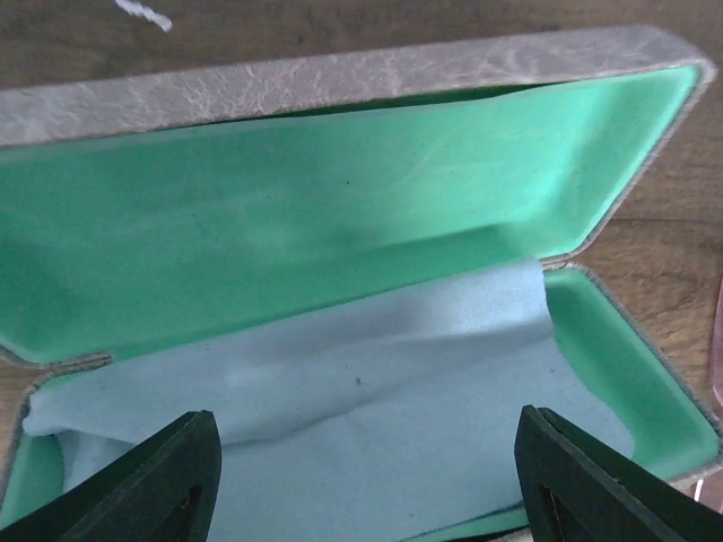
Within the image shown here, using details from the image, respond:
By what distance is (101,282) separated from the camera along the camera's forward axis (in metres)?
0.116

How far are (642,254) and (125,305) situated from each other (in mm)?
170

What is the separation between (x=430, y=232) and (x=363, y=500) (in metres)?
0.074

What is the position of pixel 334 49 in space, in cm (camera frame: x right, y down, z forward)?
(-0.9, -6.7, 13.0)

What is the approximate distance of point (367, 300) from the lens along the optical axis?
0.399 ft

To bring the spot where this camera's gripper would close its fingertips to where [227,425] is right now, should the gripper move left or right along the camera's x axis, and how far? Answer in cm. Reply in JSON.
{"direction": "left", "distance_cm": 3.6}

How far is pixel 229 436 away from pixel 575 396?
91mm

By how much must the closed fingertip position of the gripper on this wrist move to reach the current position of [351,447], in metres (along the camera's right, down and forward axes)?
(-0.004, 0.009, 0.016)

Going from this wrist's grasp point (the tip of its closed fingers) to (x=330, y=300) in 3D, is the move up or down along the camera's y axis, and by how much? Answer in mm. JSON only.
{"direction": "up", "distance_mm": 27}

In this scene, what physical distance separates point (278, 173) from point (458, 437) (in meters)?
0.079

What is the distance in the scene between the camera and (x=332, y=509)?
0.103m

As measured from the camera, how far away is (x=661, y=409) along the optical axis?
109mm

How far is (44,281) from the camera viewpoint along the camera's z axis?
108 millimetres

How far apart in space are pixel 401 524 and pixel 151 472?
5.9cm

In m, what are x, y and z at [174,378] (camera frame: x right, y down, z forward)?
(-0.050, 0.027, 0.115)

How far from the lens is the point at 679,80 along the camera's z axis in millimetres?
91

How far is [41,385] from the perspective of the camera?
114 millimetres

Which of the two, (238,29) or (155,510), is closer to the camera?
(155,510)

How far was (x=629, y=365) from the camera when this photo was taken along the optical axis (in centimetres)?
11.8

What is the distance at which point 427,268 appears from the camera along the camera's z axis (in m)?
0.128

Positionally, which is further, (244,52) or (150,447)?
(244,52)

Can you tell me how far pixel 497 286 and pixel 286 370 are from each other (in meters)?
0.063

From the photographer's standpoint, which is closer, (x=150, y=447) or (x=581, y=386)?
(x=150, y=447)

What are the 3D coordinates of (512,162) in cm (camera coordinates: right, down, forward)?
(3.9, -3.0, 11.8)

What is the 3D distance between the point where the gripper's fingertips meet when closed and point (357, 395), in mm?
24
